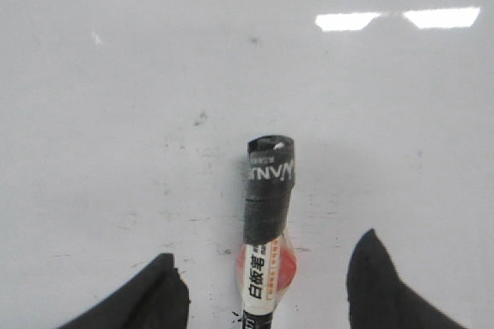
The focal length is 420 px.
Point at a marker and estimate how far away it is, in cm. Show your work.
Pixel: (267, 252)
Edge pixels: (239, 262), (295, 262)
Size in the image = 295 - 239 = 56 px
Real size ≈ 2.7 cm
Distance from the camera = focal length * real size / size in the image = 420 * 2.7 / 56 = 20.2 cm
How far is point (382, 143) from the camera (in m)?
0.196
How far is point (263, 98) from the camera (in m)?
0.191
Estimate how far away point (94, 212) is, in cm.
21.2
